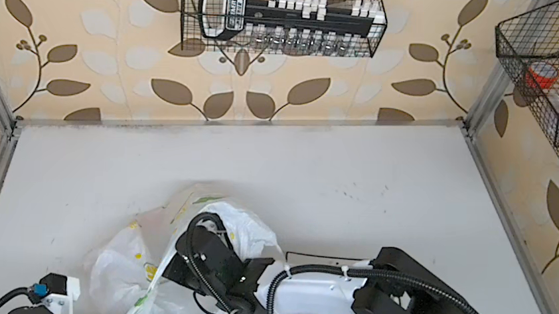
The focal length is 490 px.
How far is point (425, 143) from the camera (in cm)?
119.4
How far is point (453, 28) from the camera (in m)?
1.061
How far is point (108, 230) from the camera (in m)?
0.889
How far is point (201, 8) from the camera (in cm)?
86.2
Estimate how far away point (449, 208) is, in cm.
106.8
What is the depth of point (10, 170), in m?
1.151
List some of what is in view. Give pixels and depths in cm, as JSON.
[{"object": "black socket tool set", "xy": [226, 12], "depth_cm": 86.3}, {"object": "red capped clear bottle", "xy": [544, 74], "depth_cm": 89.2}, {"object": "aluminium corner post", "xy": [492, 93], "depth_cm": 117.2}]
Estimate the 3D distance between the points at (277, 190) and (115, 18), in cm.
51.3
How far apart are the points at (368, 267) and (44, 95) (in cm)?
92.6
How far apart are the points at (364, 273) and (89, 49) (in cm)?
80.4
